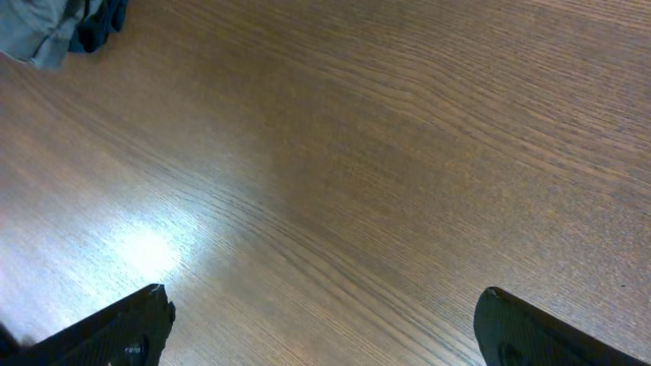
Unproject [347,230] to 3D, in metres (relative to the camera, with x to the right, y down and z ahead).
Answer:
(0.021, 0.041, 0.283)

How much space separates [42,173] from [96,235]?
0.430ft

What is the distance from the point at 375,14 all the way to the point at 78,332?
0.947 ft

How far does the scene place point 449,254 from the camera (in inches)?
9.97

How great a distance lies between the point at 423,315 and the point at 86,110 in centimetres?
44.4

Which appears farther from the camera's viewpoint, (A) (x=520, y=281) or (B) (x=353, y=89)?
(B) (x=353, y=89)

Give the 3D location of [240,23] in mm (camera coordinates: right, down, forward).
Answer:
(-81, -157, 326)

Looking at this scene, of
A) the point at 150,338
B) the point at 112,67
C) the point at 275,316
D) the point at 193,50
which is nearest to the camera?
the point at 150,338

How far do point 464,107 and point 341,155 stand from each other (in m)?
0.104

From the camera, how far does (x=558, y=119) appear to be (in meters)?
0.229

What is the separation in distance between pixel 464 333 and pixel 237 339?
0.207 m

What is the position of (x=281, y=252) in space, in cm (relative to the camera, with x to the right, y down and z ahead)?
(-3.8, 6.5, 30.4)

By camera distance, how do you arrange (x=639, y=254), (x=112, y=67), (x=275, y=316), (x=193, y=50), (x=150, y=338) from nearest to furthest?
(x=150, y=338)
(x=639, y=254)
(x=275, y=316)
(x=193, y=50)
(x=112, y=67)

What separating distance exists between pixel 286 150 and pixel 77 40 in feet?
0.899

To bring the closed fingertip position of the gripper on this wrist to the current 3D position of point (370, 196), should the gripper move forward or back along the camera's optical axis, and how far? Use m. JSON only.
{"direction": "forward", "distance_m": 0.181}

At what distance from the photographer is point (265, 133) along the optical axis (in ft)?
1.027

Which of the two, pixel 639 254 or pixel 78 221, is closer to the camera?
pixel 639 254

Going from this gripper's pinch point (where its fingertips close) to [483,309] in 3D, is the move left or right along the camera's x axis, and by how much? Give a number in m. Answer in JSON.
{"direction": "right", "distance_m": 0.045}

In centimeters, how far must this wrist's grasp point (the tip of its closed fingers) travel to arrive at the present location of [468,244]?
19.0

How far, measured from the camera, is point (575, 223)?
0.225m

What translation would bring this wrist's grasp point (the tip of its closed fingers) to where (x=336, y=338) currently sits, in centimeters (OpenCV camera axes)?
(1.2, 10.0, 18.9)

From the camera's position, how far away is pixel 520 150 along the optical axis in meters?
0.238

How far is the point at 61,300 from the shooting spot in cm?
41.6

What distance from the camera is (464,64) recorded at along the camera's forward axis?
0.252 m

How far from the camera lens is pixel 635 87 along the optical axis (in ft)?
0.705

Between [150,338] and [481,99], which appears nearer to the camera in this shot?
[150,338]

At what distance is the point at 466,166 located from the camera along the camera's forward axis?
0.250m
